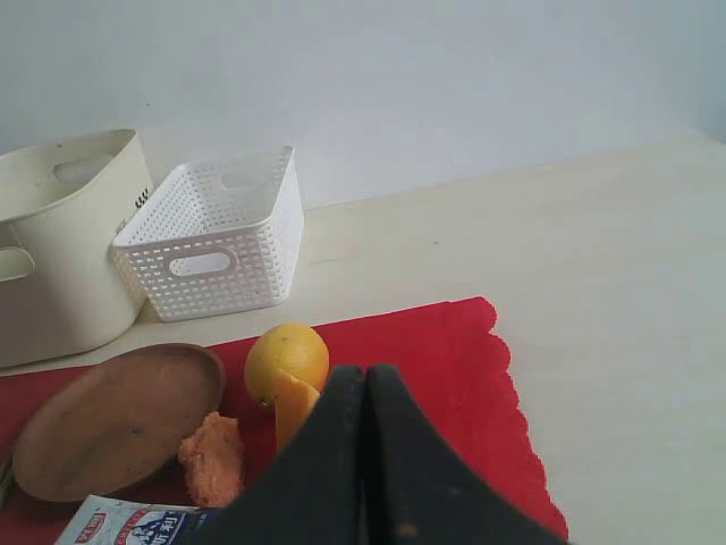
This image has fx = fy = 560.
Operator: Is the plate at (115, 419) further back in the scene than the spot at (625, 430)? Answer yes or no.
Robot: Yes
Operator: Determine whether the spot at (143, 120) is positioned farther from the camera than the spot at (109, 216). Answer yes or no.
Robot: Yes
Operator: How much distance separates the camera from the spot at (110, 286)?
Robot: Around 50.4 cm
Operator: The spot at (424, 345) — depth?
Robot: Around 41.8 cm
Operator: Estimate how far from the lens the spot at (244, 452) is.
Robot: Around 36.6 cm
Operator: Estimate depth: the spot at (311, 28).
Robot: Around 59.8 cm
